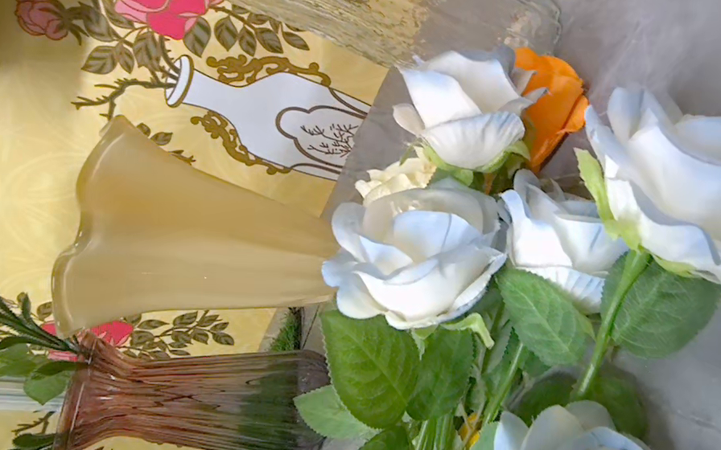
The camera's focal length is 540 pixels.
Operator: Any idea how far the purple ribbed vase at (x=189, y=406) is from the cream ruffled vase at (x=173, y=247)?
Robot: 19.2 centimeters
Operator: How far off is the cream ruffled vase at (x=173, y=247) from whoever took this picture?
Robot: 40.4 centimeters
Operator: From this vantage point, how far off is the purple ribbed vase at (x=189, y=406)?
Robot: 53.7 centimeters
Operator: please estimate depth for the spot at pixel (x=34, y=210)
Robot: 76.8 centimeters
